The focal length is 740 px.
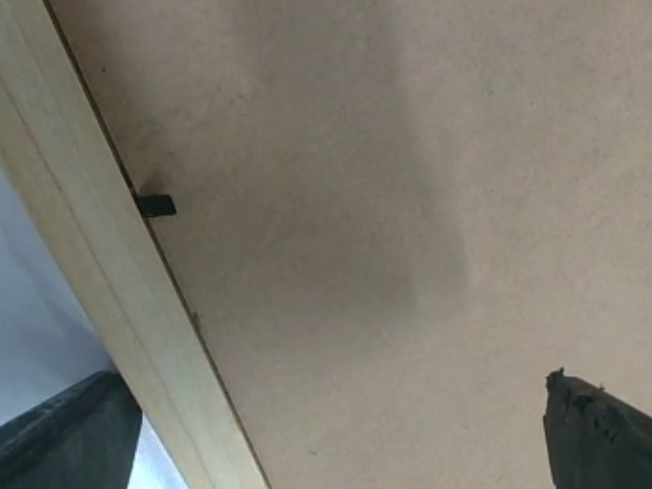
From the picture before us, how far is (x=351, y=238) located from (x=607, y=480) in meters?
0.07

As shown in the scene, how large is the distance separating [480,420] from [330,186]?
3.72 inches

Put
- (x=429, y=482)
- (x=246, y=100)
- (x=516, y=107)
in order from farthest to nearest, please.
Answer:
(x=429, y=482), (x=516, y=107), (x=246, y=100)

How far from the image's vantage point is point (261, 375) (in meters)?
0.16

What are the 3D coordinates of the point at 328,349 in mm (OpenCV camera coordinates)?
(1, 23, 162)

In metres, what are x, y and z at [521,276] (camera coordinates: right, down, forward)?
(0.048, 0.008, 0.178)

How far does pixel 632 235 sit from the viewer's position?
18.9cm

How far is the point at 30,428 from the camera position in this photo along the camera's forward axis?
0.350 feet

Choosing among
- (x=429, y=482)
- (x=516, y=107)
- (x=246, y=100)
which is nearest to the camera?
(x=246, y=100)

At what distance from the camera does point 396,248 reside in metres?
0.16

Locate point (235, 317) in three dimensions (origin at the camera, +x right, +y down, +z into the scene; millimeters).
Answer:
(-18, 15, 147)

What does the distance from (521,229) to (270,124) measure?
0.07m

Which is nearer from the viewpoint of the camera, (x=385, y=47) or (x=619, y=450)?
(x=619, y=450)

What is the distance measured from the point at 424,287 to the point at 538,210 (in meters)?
0.03

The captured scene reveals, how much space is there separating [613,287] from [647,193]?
28 mm

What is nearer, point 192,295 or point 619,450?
point 619,450

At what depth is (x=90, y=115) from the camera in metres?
0.11

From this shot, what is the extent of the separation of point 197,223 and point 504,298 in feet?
0.27

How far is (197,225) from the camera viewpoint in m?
0.13

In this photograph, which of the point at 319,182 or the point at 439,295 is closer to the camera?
the point at 319,182

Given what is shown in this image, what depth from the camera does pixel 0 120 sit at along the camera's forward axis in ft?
0.36

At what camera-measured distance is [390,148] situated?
143 millimetres

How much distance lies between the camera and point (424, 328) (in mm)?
172
